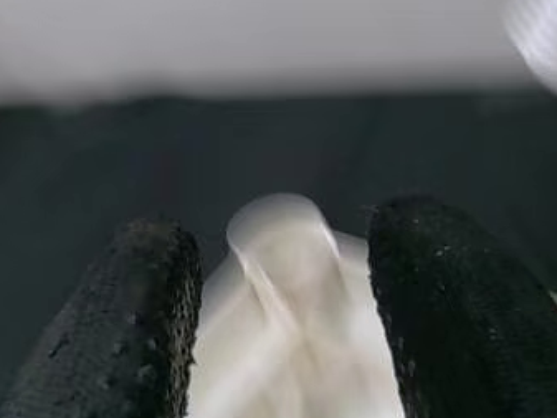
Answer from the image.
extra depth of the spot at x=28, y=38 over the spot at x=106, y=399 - 72.1 cm
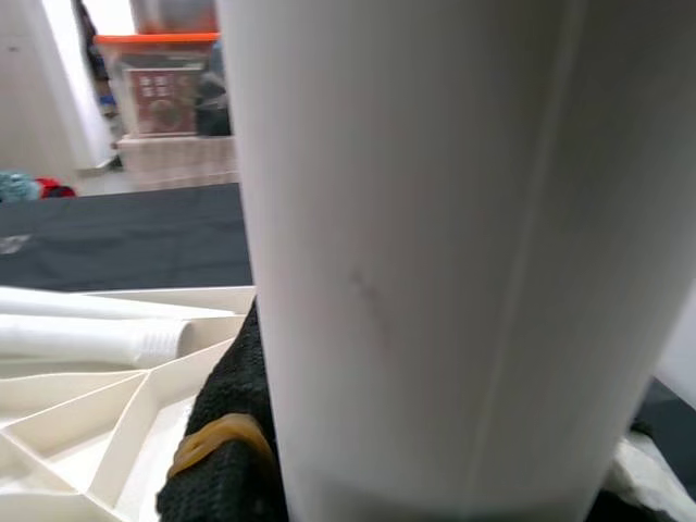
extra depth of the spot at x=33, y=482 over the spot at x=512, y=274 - 20.0 cm
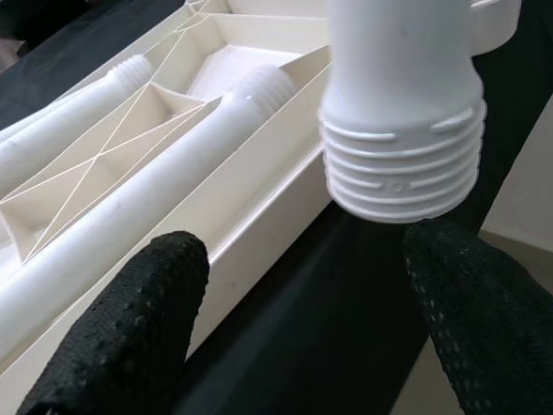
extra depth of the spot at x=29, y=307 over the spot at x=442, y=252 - 8.6 cm
